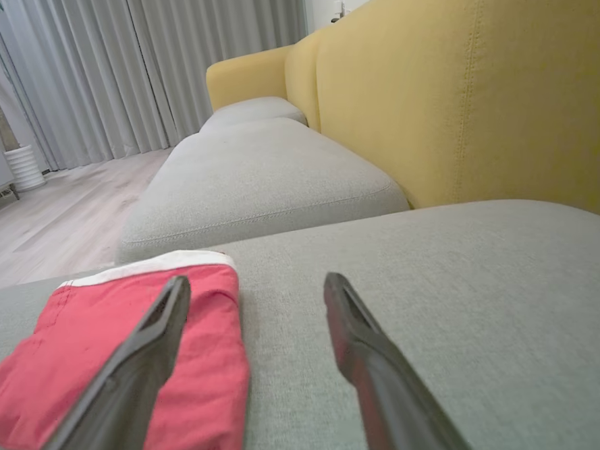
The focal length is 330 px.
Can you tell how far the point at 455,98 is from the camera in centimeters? Maybe 52.7 centimeters.
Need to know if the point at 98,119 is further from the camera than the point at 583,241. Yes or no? yes
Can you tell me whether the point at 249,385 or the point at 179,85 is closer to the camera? The point at 249,385, I think.
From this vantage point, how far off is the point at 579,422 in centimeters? It's about 16.9 centimeters away.
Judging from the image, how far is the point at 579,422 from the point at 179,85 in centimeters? That's roughly 373.4 centimeters.
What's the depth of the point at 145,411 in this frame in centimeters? It's about 6.6 centimeters away.
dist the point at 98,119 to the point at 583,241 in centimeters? approx 393.9 centimeters
